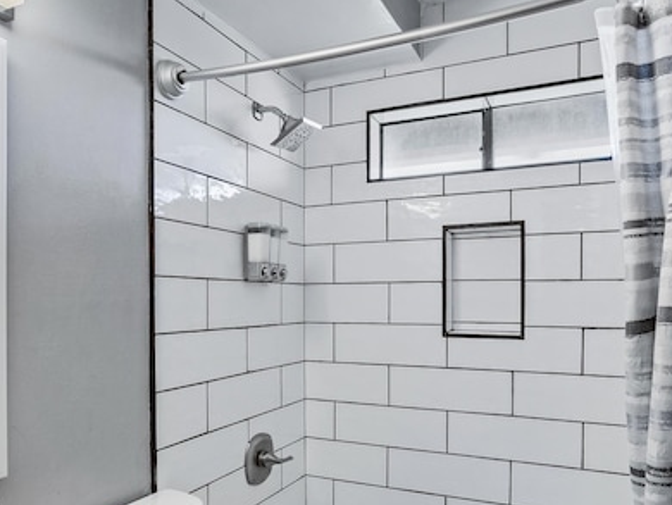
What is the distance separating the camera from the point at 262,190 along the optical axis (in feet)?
6.93

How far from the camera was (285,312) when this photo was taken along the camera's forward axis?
2.23 m

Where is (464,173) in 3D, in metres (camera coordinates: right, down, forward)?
(0.48, -0.29, 2.15)

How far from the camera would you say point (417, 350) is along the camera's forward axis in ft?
7.14

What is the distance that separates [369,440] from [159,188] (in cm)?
129

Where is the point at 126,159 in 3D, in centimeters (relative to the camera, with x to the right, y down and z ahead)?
(-55, -24, 151)

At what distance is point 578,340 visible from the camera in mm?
1949

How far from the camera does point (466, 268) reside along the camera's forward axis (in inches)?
85.0

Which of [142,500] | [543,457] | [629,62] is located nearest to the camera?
[629,62]

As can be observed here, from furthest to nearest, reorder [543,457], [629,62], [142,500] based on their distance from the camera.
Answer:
[543,457]
[142,500]
[629,62]

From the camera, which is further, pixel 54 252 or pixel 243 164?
pixel 243 164

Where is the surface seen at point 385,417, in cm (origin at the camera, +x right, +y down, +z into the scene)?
(20, 66, 221)

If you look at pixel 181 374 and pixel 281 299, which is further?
pixel 281 299

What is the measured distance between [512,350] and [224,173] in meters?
1.19

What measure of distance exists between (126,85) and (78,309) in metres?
0.61

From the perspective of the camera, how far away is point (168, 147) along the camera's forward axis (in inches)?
65.3

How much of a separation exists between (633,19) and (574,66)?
93 centimetres

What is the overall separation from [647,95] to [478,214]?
3.26 ft

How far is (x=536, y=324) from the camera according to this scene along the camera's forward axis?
2.01 m

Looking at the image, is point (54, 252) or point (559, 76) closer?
point (54, 252)

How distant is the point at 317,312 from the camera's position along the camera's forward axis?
7.73 ft

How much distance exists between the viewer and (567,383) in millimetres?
1951

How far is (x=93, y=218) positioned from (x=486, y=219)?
4.43ft
